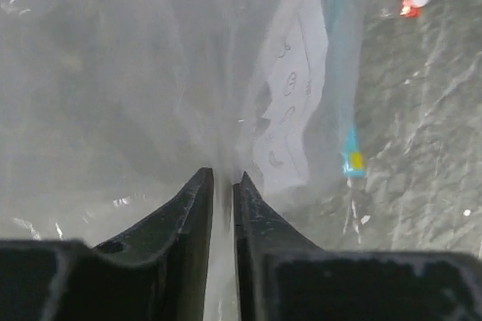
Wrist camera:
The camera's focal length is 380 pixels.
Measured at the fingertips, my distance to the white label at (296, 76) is 16.1 cm.
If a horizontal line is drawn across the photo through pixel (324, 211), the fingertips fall above it.
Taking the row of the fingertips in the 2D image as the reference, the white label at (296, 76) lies above it.
